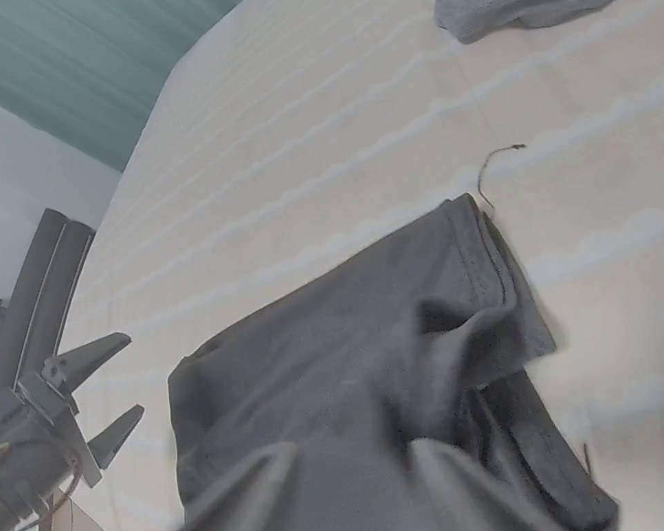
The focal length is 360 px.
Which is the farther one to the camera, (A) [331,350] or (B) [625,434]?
(A) [331,350]

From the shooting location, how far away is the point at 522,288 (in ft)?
0.55

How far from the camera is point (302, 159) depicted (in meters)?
0.36

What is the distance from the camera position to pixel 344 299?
236 millimetres

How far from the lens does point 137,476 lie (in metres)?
0.34

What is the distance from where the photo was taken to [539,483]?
0.13 meters

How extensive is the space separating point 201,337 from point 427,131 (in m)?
0.29

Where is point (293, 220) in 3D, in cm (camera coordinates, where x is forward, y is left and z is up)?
(32.8, 3.5, 4.1)

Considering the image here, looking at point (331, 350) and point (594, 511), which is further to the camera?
point (331, 350)

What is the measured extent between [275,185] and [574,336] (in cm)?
30.8

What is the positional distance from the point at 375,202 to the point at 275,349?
13.4 cm

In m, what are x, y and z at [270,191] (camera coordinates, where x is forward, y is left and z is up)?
(0.374, 0.066, 0.078)

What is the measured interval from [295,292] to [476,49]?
0.26m

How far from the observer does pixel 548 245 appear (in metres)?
0.17

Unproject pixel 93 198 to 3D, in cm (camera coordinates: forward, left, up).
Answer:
(216.3, 163.8, 45.3)

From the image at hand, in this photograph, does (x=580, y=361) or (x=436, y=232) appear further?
(x=436, y=232)

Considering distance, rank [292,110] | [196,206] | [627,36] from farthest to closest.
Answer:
[196,206]
[292,110]
[627,36]

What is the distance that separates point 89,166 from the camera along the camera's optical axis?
85.04 inches

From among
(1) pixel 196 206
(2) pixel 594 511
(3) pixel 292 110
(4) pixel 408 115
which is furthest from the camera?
(1) pixel 196 206

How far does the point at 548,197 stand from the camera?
18.4 centimetres

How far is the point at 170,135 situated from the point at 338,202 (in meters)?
0.67

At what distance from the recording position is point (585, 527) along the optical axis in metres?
0.11

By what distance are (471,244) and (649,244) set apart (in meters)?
0.10
